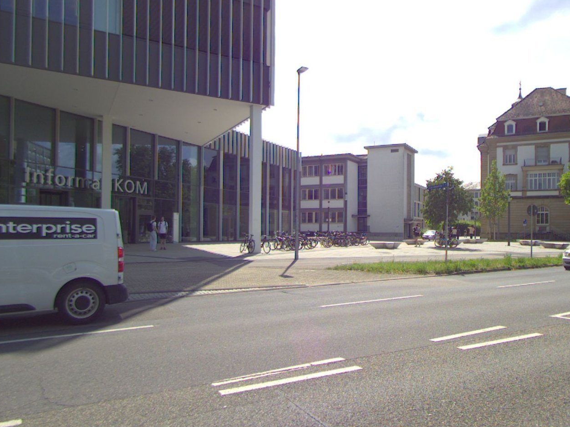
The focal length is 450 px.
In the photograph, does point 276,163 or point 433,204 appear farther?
point 276,163

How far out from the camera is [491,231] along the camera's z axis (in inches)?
2027

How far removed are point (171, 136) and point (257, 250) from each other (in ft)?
51.3

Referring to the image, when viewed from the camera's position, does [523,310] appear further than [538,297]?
No

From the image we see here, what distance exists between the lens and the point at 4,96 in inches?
1027

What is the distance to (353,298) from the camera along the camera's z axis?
9339 mm

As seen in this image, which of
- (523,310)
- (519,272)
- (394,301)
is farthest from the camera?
(519,272)

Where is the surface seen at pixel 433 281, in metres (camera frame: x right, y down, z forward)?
(4.16, 1.83, 12.20)

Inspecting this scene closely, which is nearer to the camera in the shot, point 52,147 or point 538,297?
point 538,297

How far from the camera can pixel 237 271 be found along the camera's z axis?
48.6 feet

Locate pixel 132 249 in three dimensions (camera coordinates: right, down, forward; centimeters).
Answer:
(-260, 60, 796)

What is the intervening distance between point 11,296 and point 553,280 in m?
12.7

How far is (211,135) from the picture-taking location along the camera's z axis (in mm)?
35330

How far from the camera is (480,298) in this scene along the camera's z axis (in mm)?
8639

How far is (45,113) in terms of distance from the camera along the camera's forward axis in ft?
98.8

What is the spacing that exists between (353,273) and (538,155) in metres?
60.8

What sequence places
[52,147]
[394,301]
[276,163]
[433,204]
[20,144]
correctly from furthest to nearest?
[276,163] → [20,144] → [433,204] → [52,147] → [394,301]

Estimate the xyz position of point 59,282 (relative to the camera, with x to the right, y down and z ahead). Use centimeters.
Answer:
(-353, 105, 742)

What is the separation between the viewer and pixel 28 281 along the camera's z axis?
23.7 ft

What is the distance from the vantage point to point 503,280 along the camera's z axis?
39.8ft

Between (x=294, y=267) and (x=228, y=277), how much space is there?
3375 mm

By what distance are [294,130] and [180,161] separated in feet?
58.4

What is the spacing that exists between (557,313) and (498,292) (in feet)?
8.04
